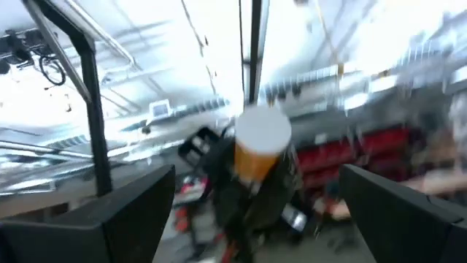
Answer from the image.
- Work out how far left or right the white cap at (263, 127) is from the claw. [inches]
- That's 0.5 inches right.
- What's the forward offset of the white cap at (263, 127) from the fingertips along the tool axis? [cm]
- About 8.2 centimetres.
